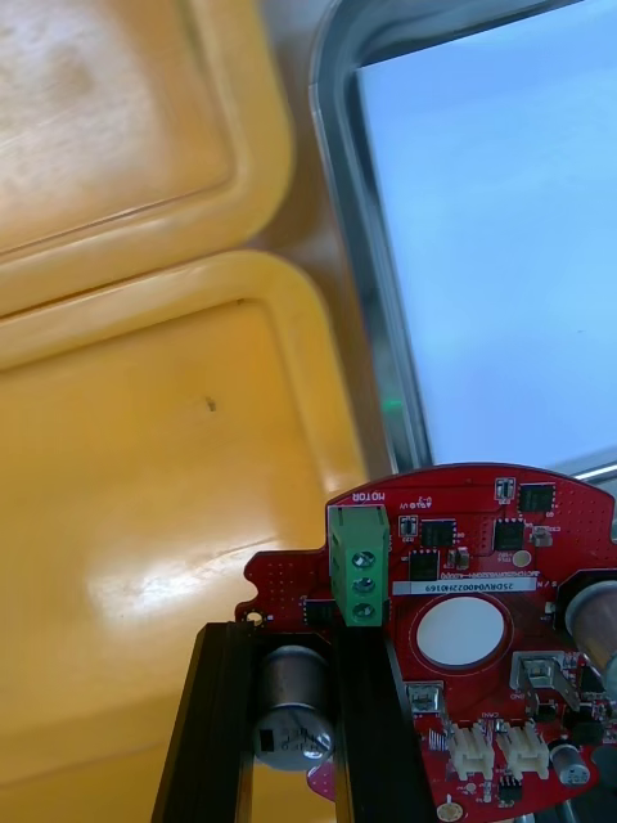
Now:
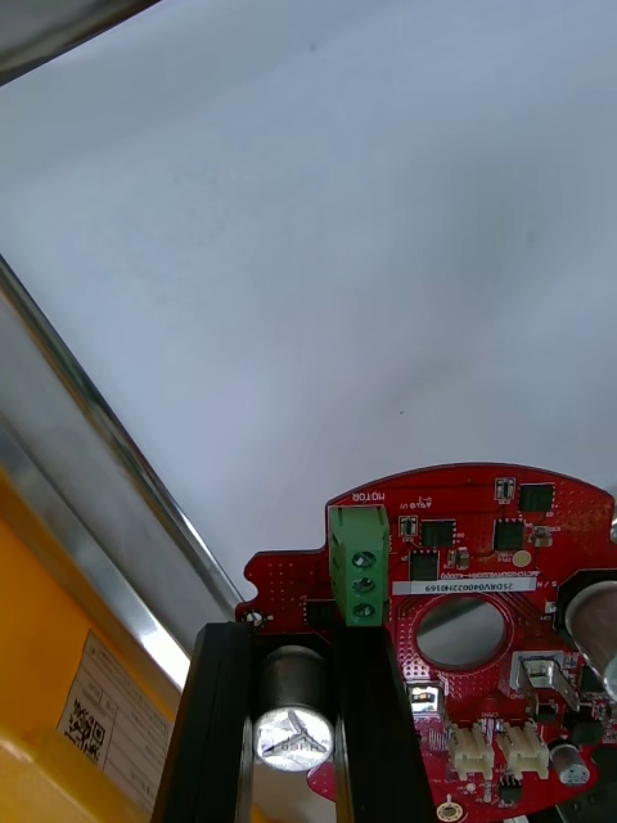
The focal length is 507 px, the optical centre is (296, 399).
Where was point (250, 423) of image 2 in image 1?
[480, 317]
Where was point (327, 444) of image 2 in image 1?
[525, 343]
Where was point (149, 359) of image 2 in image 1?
[433, 256]
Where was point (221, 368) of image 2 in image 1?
[476, 273]
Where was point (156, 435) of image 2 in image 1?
[417, 312]
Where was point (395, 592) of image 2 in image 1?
moved
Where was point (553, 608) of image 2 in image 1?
moved
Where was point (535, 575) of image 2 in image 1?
moved
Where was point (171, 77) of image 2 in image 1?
[513, 68]
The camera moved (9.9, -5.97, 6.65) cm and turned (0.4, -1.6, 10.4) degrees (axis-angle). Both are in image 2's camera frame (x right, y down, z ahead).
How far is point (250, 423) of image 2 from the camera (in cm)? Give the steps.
Same point in image 1: (480, 317)
Lens distortion: small
With the camera's turn undone = (480, 317) rotated by (-0.4, 1.6, -10.4) degrees = (478, 286)
Parallax in x = 478 - 250 = 228 px
Pixels from centre = 478 - 296 = 182 px
Depth = (focal length * move right - pixels from centre * move ahead) / parallax = (507 * 9.9 - 182 * 6.65) / 228 = (5019.3 - 1210.3) / 228 = 3809 / 228 = 16.7 cm
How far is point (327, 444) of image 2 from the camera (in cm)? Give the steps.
Same point in image 1: (525, 343)
Lens distortion: small
With the camera's turn undone = (525, 343) rotated by (-0.4, 1.6, -10.4) degrees = (528, 304)
Parallax in x = 528 - 327 = 201 px
Pixels from centre = 528 - 296 = 232 px
Depth = (focal length * move right - pixels from centre * move ahead) / parallax = (507 * 9.9 - 232 * 6.65) / 201 = (5019.3 - 1542.8) / 201 = 3476.5 / 201 = 17.3 cm
